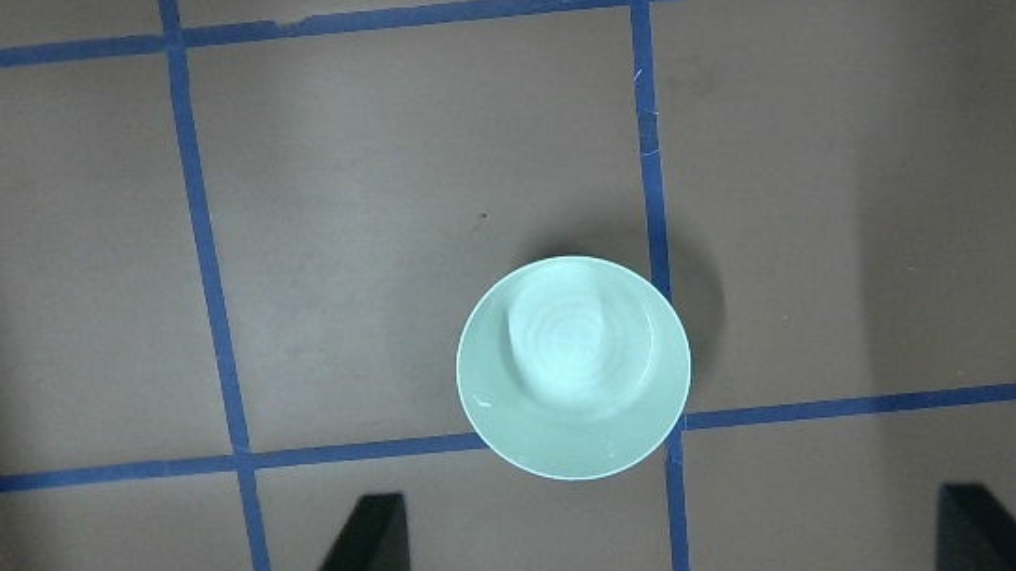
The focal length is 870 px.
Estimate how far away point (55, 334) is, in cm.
47.9
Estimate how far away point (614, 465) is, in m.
0.451
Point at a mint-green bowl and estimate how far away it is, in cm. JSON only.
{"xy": [573, 366], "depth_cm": 48.3}
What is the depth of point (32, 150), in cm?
46.2
